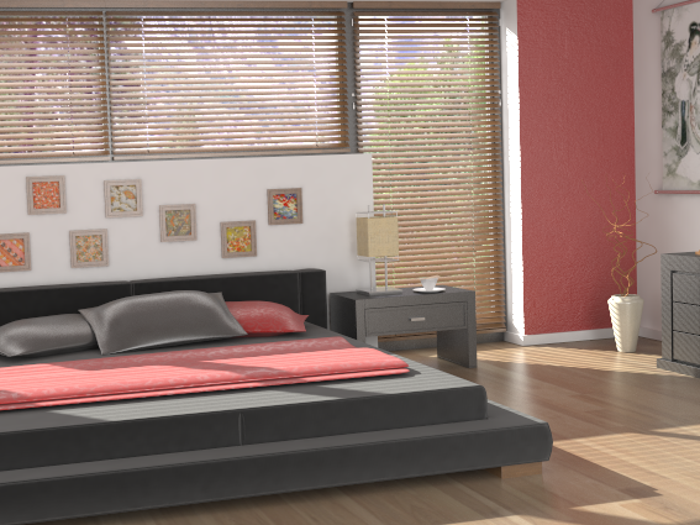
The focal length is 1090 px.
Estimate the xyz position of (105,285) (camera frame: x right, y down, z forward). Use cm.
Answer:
(-127, 12, 560)

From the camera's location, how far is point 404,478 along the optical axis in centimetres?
396

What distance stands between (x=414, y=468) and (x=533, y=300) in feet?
10.6

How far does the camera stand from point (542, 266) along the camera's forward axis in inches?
270

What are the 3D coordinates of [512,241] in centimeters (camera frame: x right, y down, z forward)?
(100, -13, 688)

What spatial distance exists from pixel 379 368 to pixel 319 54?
2.74 meters

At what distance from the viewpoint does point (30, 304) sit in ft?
17.9

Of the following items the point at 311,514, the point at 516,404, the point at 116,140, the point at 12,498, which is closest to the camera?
the point at 12,498

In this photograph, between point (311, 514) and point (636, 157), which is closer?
point (311, 514)

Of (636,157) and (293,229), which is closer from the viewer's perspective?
(293,229)

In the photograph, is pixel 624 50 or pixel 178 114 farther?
pixel 624 50

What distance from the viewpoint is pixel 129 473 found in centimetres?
343

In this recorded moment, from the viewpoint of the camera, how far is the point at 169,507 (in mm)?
3649

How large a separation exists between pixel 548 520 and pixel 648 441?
3.65 feet

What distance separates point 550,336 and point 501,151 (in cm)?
118

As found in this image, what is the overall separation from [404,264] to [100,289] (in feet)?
6.46

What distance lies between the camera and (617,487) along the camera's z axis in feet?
12.5

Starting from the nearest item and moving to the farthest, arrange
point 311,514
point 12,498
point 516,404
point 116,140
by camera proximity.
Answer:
1. point 12,498
2. point 311,514
3. point 516,404
4. point 116,140

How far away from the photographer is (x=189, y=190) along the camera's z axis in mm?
5919

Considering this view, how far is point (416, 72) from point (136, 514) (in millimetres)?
3830

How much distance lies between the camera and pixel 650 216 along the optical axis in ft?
22.7

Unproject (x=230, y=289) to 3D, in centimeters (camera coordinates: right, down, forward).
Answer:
(-64, 15, 585)

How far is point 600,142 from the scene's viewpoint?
693 cm
